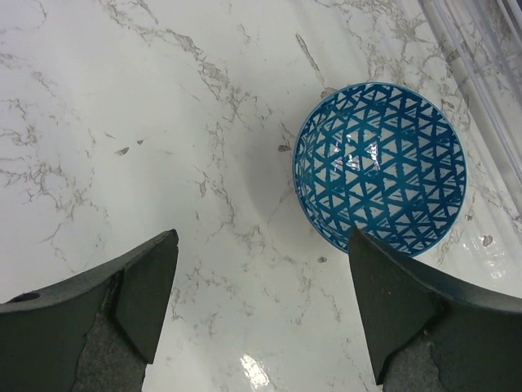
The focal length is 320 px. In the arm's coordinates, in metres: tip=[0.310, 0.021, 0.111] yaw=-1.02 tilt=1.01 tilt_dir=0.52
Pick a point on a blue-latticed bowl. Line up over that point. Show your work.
Blue-latticed bowl: pixel (379, 167)
Spot straight below the gripper: (256, 238)
Gap right in the picture ~ 0.097 m
Gap up in the picture ~ 0.055 m
Picture right, in the arm's axes = (cos(yaw), sin(yaw)) = (cos(-1.02), sin(-1.02)) = (0.523, -0.852)
Picture up, in the arm's axes = (-sin(yaw), cos(yaw)) = (0.852, 0.523)
Move = gap right * picture right + gap up * picture up = 0.097 * (0.523, -0.852) + 0.055 * (0.852, 0.523) = (0.098, -0.054) m
Target = tip + move = (0.310, 0.021) + (0.098, -0.054) = (0.408, -0.033) m
Distance to move = sqrt(0.098**2 + (-0.054)**2) = 0.112 m
Lined up before the move (within 0.02 m)? 0.112 >= 0.02, so no
